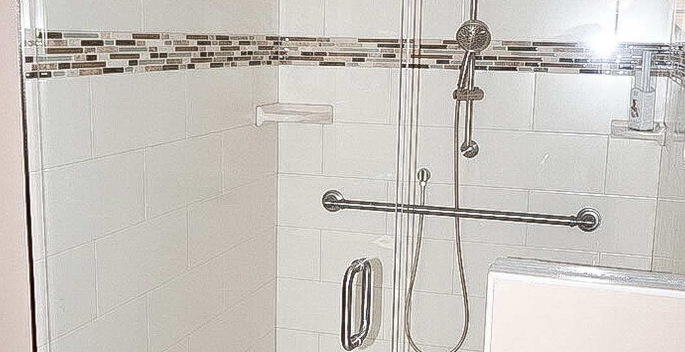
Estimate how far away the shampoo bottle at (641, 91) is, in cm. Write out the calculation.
Opposite edges: (643, 51), (641, 131)
Real span ≈ 20.5 cm
Span in pixels = sqrt((643 - 641)^2 + (131 - 51)^2) = 80 px
Focal length ≈ 830 px
Depth = focal length * real span / span in pixels = 830 * 20.5 / 80 = 212.7 cm
